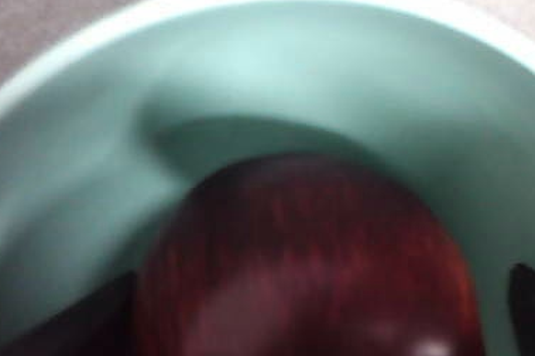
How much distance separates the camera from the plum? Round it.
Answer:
9 cm
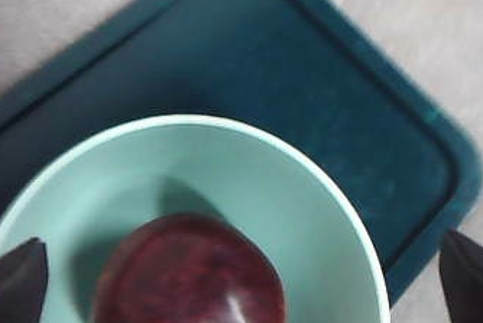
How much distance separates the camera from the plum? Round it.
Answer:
20 cm
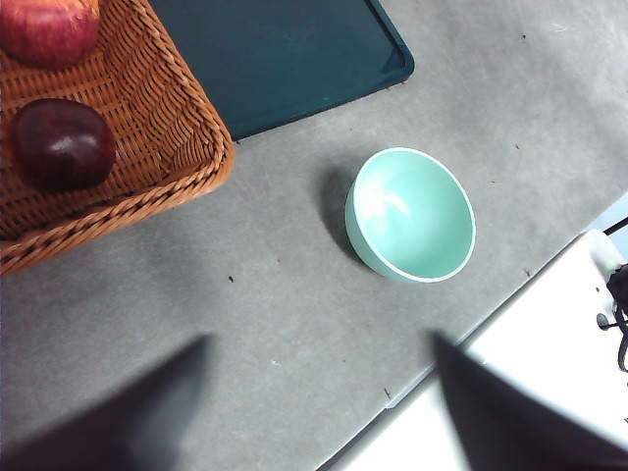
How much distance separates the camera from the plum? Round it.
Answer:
26 cm
